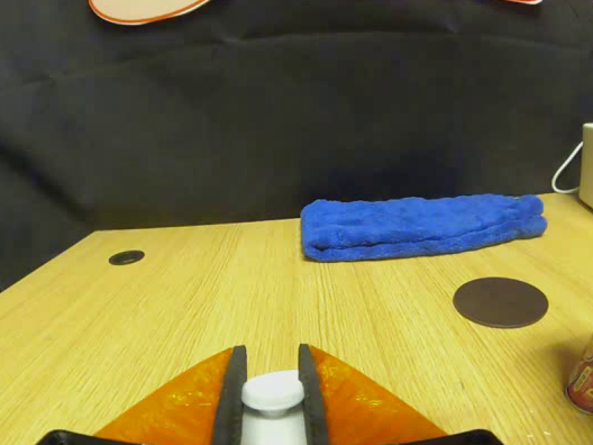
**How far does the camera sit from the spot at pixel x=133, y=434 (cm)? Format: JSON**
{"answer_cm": 8.4}

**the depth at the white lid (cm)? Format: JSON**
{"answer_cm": 12.0}

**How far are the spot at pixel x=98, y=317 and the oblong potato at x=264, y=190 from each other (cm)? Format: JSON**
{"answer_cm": null}

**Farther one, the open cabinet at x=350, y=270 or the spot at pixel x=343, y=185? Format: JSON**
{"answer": null}

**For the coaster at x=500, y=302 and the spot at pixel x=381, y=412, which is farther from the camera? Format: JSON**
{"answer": "coaster at x=500, y=302"}

